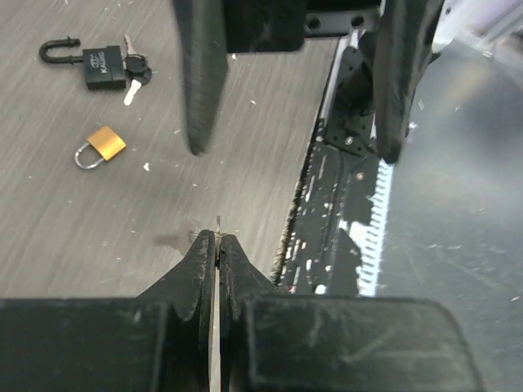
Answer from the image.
If a marble started at the brass padlock at pixel (105, 140) and rolled straight toward the right edge of the photo, would it cross the photo's centre line?
A. no
B. yes
-> B. yes
Suppose a haze effect is added that grows stronger toward the top of the picture; which of the black padlock at pixel (103, 60) or the brass padlock at pixel (105, 140) looks hazier?
A. the black padlock
B. the brass padlock
-> A. the black padlock
Reading the picture as a north-up map, is the black padlock at pixel (103, 60) further north than the brass padlock at pixel (105, 140)?
A. no
B. yes
-> B. yes
